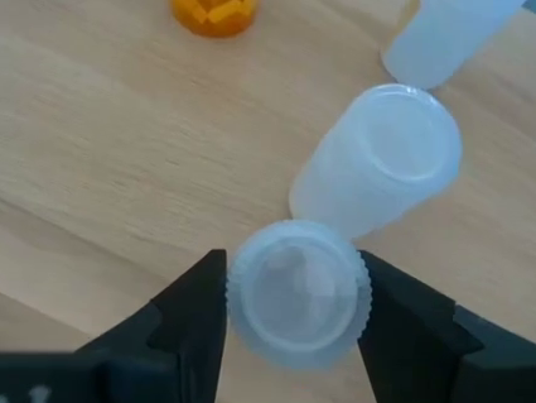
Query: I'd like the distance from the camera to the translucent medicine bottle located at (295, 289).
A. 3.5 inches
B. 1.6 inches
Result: A
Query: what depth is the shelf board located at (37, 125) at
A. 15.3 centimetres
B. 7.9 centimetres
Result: A
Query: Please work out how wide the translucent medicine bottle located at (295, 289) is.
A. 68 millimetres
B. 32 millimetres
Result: B
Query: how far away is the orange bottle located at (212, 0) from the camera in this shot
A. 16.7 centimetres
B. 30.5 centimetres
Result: A
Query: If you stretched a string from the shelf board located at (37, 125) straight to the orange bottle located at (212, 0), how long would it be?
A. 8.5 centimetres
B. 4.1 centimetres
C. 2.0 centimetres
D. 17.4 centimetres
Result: A
